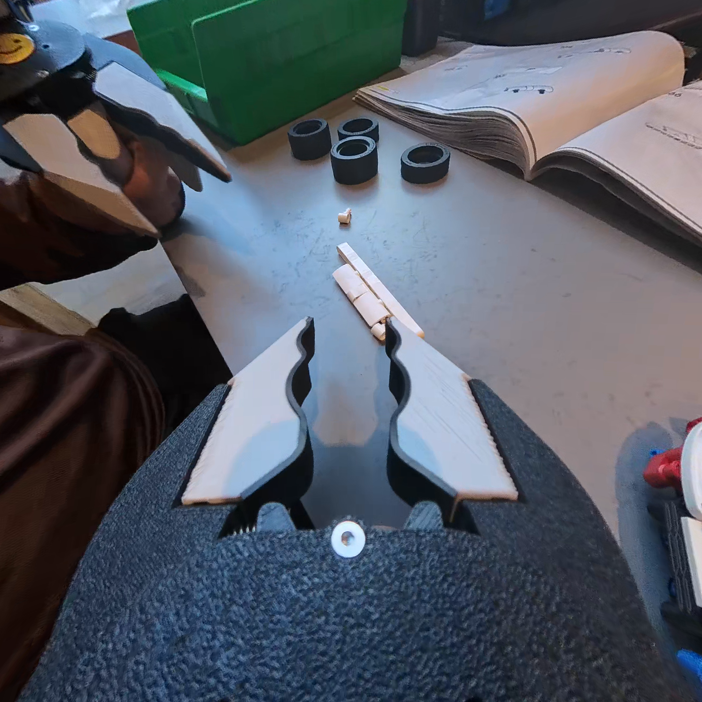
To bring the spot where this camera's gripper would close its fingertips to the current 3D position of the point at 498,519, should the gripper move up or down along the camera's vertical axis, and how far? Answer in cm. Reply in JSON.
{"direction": "down", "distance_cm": 4.8}

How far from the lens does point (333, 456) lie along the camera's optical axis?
0.148 metres

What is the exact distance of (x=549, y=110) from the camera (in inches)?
9.17

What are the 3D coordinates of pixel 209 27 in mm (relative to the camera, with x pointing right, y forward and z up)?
(-128, 266, 292)

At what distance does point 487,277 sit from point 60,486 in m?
0.285

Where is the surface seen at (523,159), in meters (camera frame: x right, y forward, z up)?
(0.138, 0.236, 0.153)

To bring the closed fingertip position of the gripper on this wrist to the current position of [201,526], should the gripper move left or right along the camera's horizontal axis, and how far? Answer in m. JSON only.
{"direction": "left", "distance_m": 0.029}

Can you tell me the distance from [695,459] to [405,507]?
4.11 inches

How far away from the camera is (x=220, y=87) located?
0.301 meters

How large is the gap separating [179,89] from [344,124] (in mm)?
214

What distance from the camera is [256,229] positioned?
0.857 feet

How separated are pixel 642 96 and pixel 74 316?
114.0 centimetres

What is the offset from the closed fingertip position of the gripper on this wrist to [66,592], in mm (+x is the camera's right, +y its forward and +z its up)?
(-154, 7, -145)

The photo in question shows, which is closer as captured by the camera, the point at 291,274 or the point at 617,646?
the point at 617,646

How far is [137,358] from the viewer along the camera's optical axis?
29.4 cm

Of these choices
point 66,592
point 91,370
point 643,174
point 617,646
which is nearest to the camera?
point 617,646

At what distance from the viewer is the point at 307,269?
22.5 centimetres

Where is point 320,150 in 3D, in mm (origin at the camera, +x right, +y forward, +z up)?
(-32, 307, 208)

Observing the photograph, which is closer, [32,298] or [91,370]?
[91,370]

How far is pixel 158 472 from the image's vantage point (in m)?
0.067

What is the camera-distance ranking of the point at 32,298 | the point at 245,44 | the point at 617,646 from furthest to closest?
the point at 32,298 > the point at 245,44 > the point at 617,646

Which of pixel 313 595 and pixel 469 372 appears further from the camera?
pixel 469 372

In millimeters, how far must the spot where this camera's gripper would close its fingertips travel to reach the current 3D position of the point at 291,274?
95

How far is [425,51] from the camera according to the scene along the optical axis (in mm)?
429

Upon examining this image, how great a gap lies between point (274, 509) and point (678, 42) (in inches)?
18.67

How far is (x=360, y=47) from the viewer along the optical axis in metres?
0.363

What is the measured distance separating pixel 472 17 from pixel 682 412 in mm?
558
